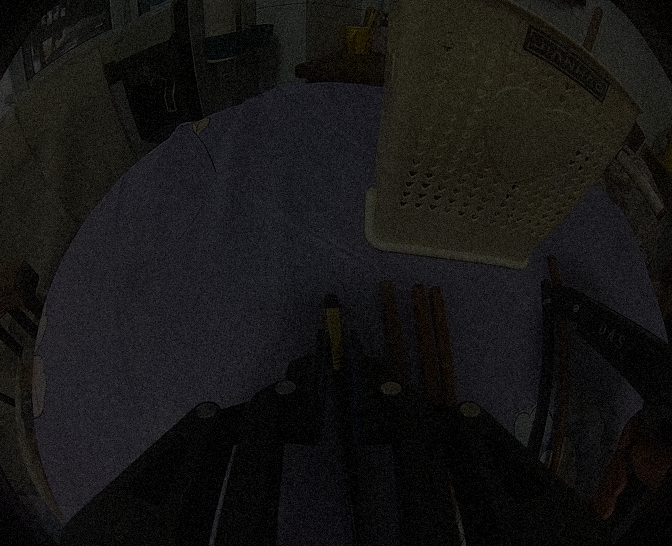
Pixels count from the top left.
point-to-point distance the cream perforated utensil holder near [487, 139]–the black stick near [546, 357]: 0.14 meters.
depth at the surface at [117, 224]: 0.17 meters.
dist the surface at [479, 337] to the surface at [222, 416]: 0.14 meters.
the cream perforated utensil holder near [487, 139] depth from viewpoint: 0.09 meters.
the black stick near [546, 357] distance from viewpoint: 0.12 meters.
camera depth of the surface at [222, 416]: 0.07 meters.
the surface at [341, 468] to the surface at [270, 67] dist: 0.85 meters.
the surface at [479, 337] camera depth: 0.13 meters.
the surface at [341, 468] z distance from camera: 0.09 meters.
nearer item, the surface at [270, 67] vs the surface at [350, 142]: The surface at [350, 142].
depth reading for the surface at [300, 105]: 0.27 meters.
